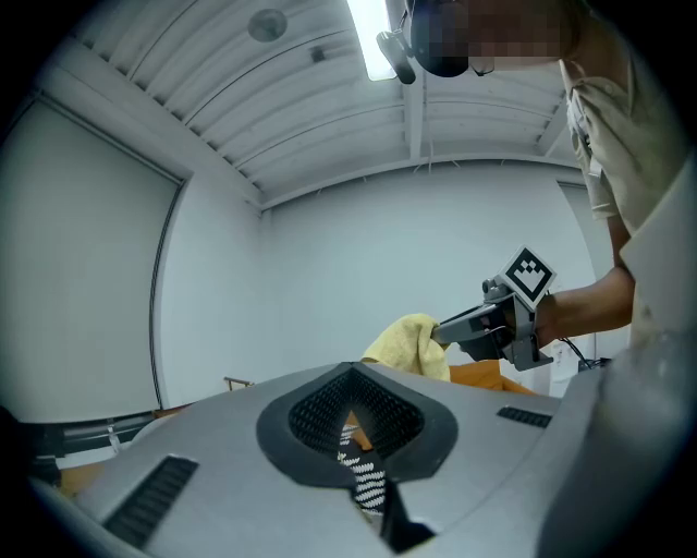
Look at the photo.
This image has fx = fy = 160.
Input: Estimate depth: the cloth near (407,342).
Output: 223 mm
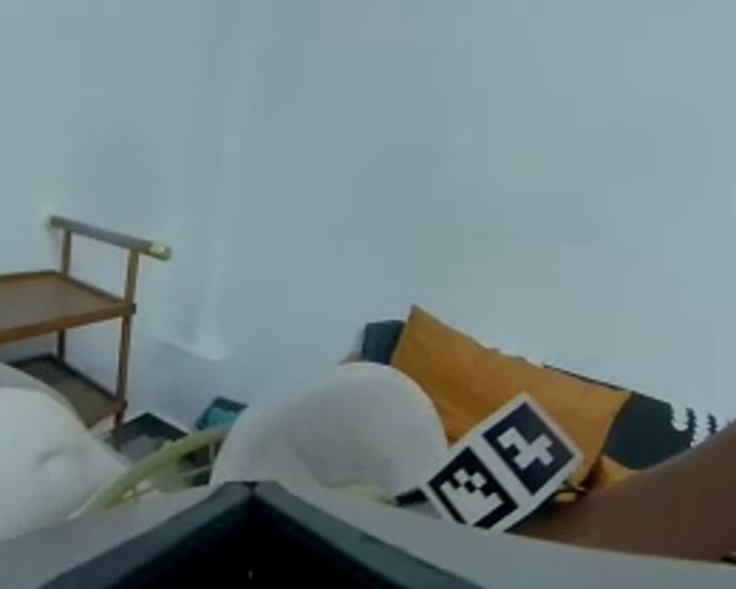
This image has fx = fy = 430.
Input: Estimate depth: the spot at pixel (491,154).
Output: 1080 mm
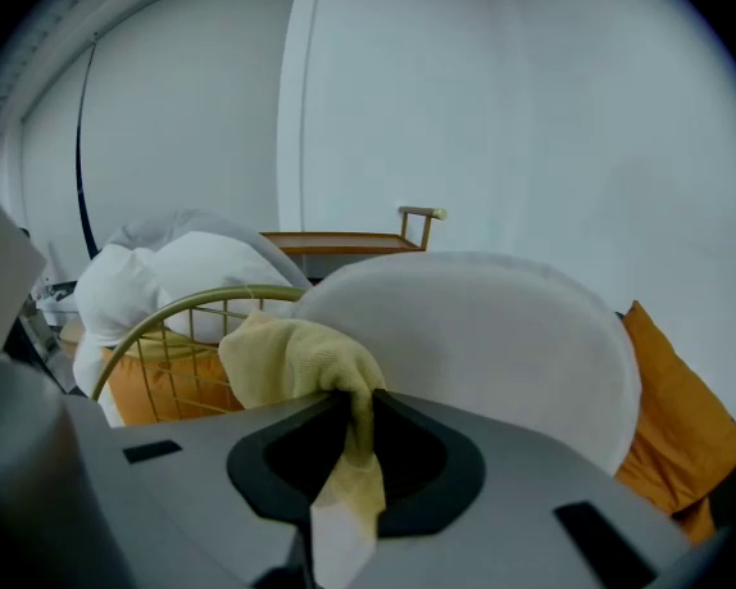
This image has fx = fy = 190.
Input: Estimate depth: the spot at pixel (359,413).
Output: 95 mm
